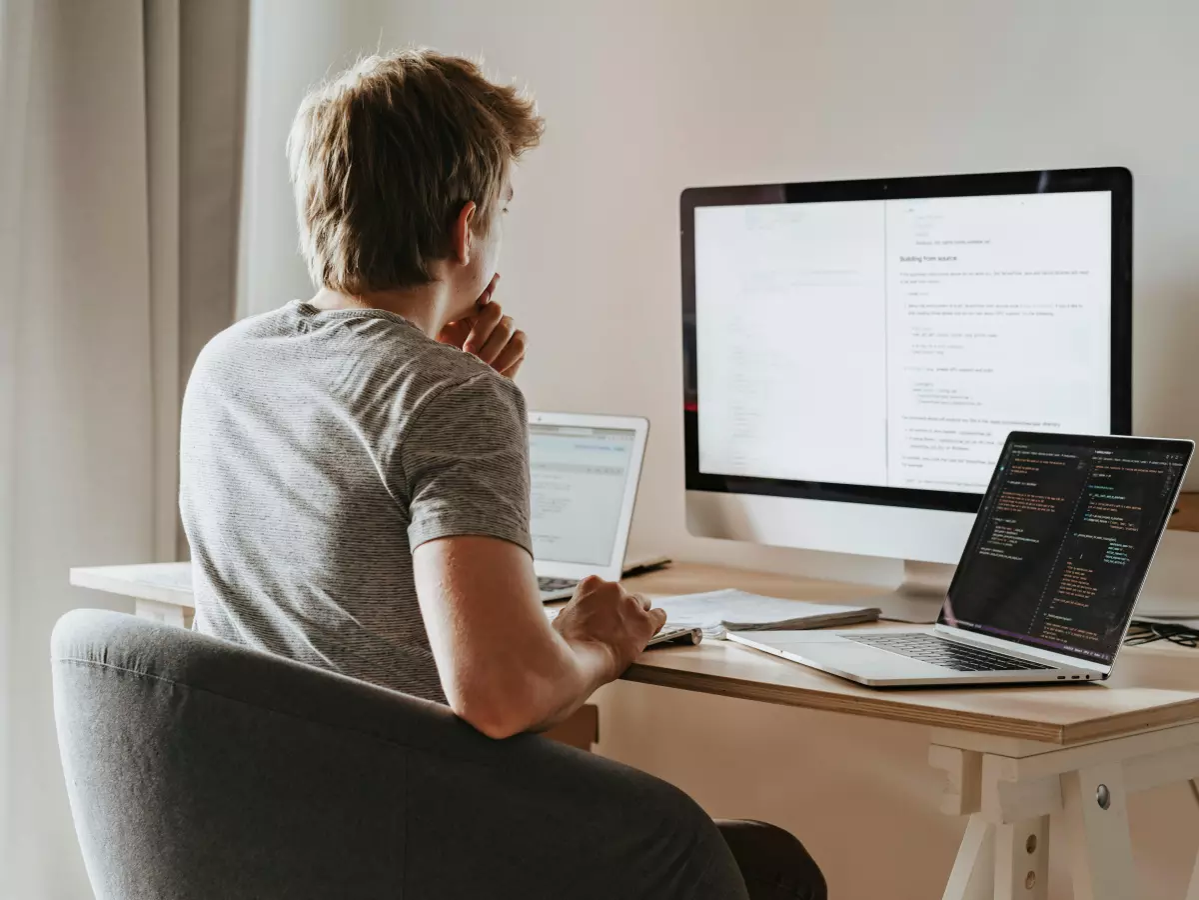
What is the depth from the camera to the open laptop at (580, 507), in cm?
181.1
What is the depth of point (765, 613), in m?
1.491
